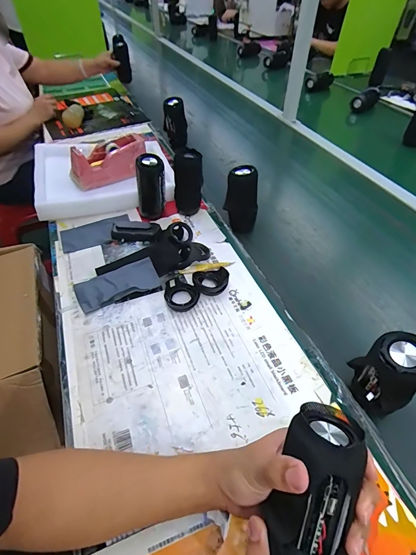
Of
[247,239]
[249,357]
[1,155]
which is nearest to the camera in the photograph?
[249,357]

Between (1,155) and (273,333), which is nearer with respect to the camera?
(273,333)

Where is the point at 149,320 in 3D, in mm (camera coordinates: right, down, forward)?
(-106, 78, 564)

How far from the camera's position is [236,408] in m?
0.454

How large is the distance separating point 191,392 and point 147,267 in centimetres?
27.4

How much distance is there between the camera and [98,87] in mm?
1623

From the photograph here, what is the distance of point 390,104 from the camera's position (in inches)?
53.54

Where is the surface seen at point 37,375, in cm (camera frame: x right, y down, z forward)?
(-30.7, 17.6, 55.6)

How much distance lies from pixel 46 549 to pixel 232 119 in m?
1.367

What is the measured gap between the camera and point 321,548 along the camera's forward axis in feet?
0.828

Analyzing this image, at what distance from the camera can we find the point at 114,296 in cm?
58.7

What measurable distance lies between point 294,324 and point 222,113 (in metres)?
1.091

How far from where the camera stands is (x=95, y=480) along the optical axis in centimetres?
33.5

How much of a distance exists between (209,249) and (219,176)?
44.9 centimetres

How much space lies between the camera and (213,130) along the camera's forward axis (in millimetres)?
1193

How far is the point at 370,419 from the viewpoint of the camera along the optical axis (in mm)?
434

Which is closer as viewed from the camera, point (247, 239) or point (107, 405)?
point (107, 405)

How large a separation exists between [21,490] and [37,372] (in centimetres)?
25.3

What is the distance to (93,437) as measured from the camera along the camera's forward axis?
0.429 meters

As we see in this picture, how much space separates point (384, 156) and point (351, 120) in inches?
8.81

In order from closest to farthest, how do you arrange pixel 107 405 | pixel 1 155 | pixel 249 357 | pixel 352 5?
pixel 107 405, pixel 249 357, pixel 1 155, pixel 352 5

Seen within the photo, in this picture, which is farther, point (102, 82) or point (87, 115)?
point (102, 82)

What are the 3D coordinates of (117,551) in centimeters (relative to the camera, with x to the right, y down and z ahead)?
(-10.2, 30.7, 34.7)
